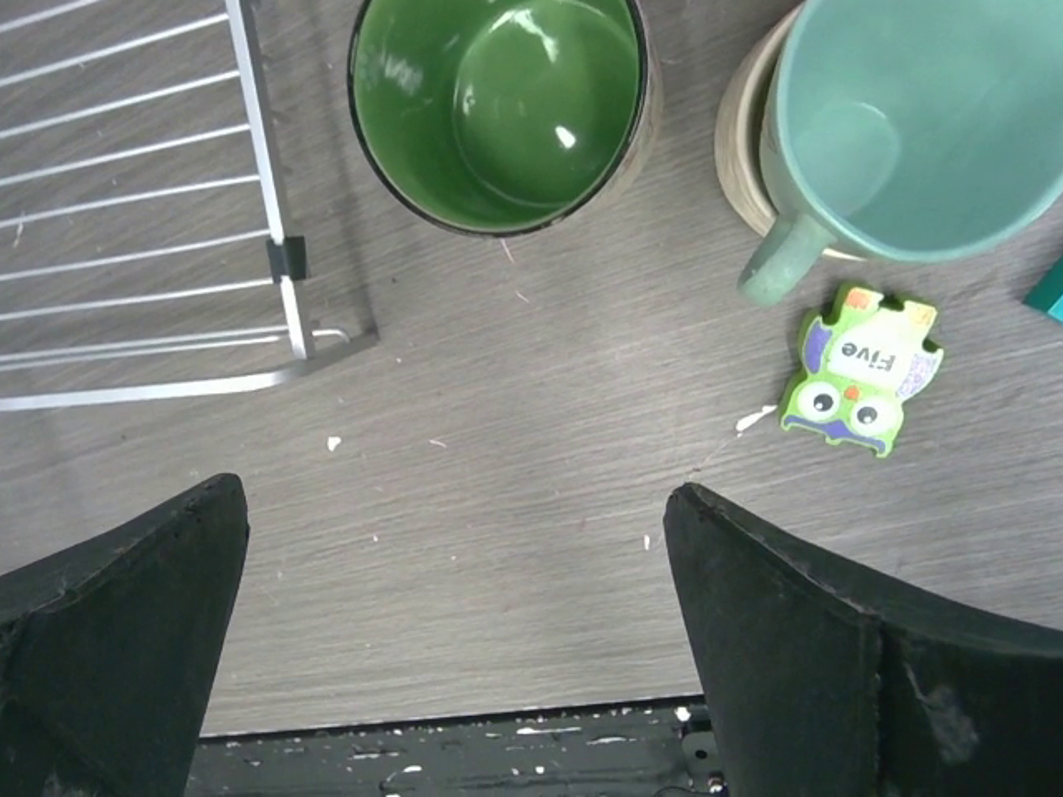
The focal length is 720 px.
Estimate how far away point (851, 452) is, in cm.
33.8
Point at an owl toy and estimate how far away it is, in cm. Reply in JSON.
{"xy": [871, 357], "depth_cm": 30.6}
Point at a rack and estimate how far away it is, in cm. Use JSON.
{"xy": [29, 327], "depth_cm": 46.6}
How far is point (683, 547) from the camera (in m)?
0.138
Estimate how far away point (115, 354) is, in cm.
44.8
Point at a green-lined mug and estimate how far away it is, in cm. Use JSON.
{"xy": [504, 87], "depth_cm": 33.0}
